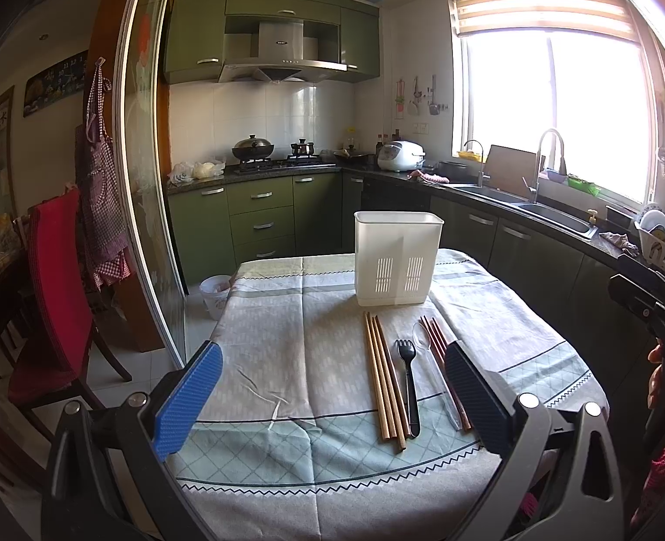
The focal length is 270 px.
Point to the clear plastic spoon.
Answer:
(435, 372)

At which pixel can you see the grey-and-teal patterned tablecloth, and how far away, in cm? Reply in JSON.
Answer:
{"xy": [269, 355], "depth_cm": 36.5}

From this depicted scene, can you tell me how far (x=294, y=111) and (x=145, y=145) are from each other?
1.461 metres

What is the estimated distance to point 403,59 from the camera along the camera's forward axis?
1.646 metres

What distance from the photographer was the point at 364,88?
6.913ft

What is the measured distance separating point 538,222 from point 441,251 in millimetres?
478

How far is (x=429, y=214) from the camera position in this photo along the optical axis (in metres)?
0.449

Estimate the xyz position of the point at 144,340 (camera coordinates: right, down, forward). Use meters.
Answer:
(-1.052, 0.391, 1.195)

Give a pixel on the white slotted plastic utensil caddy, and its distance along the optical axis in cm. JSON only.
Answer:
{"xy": [398, 263], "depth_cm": 43.2}

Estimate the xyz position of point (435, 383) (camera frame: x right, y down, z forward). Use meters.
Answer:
(0.135, 0.149, 0.312)

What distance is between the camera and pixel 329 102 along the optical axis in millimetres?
2161

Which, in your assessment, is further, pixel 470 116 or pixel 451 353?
pixel 470 116

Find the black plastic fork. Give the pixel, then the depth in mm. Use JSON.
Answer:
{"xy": [410, 383], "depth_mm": 311}

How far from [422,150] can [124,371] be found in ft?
7.506

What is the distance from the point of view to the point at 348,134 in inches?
92.67

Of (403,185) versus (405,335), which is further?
(403,185)

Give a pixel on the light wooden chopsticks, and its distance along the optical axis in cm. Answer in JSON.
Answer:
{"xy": [385, 381], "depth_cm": 31.8}

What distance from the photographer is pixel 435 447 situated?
0.229 m

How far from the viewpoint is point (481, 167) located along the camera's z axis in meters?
1.376

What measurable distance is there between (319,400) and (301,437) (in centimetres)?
5.6

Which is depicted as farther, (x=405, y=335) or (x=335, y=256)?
(x=335, y=256)

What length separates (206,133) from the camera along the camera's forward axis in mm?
1788
